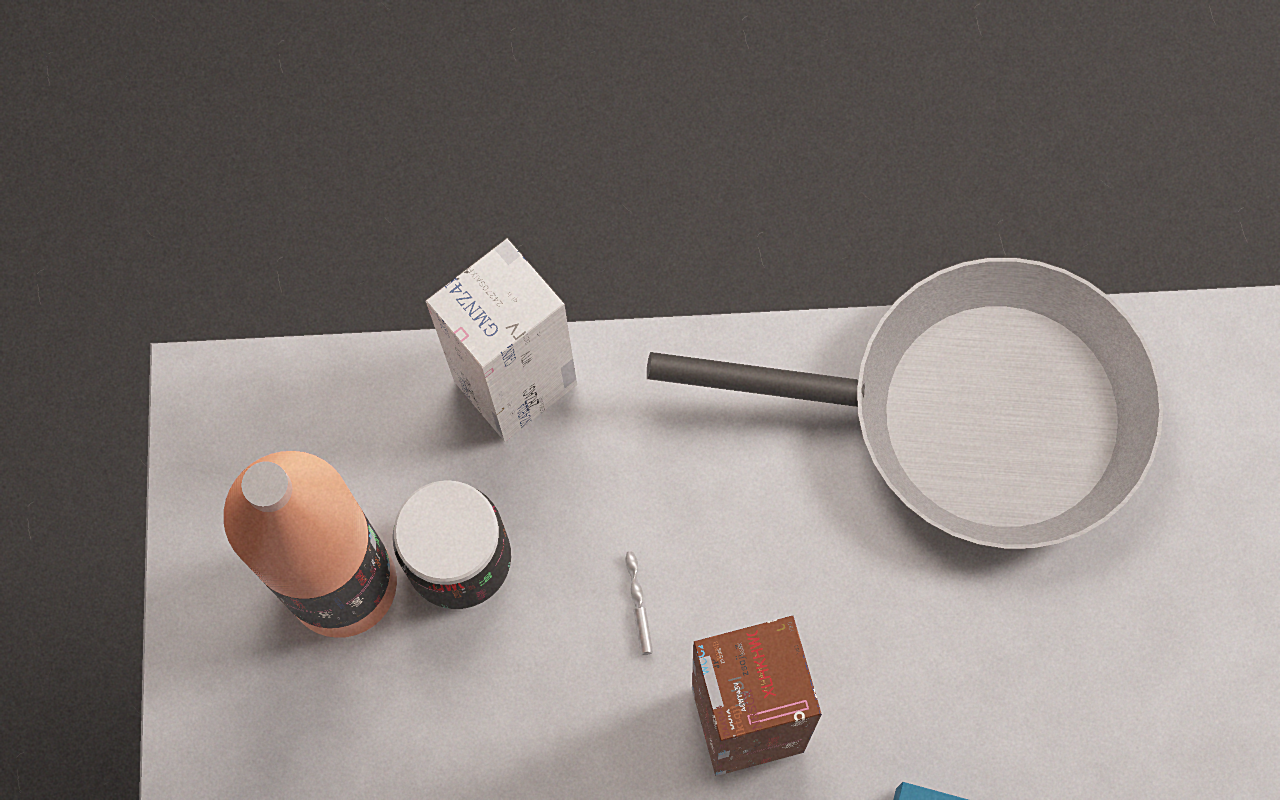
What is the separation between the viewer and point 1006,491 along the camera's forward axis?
1.611 m

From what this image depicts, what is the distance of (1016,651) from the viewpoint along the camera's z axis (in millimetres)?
1578

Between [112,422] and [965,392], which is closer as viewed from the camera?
[965,392]

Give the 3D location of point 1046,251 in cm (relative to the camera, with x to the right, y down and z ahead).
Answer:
(49.2, -18.0, 244.7)

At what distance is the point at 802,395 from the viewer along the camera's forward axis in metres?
1.593

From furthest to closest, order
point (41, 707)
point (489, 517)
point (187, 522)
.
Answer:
point (41, 707) → point (187, 522) → point (489, 517)

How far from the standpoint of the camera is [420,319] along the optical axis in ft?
7.993

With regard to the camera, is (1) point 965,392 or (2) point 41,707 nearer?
(1) point 965,392

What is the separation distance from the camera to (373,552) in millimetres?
1481

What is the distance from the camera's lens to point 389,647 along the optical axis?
1.588m

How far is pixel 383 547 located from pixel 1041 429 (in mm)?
533

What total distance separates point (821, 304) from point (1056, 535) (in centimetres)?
90.0

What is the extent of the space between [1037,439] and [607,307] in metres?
0.900

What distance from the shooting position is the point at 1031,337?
1.649 m

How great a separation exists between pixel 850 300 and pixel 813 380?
0.856 m

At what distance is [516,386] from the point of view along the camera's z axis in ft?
5.046

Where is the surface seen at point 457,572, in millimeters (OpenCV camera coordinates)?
(-136, 129, 1506)

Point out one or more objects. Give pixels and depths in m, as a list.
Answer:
- box [505, 339]: 1.453 m
